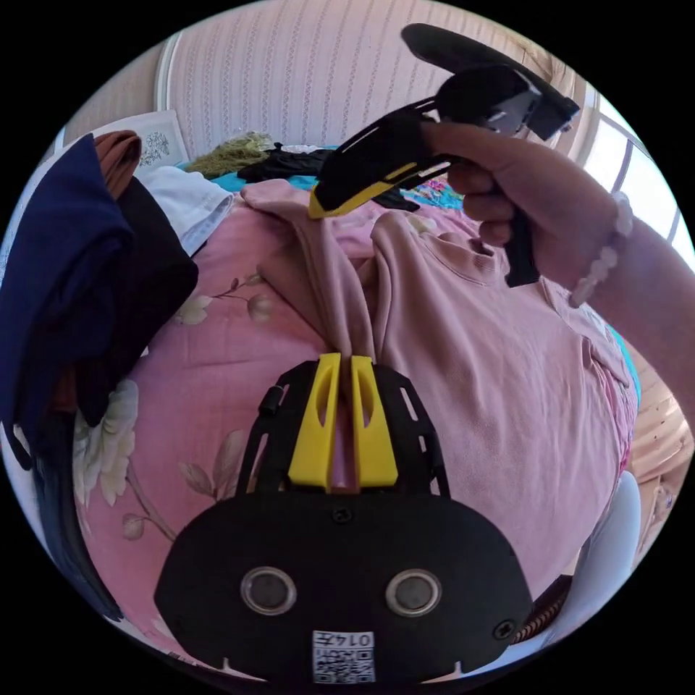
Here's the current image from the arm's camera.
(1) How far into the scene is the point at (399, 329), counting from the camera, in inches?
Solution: 7 inches
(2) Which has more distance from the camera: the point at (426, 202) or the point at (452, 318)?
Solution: the point at (426, 202)
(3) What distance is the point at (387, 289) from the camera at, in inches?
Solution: 7 inches
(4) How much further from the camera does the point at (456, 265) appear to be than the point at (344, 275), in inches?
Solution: 4 inches
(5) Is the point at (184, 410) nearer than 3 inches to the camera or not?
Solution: no
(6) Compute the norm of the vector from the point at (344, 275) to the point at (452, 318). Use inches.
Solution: 5 inches
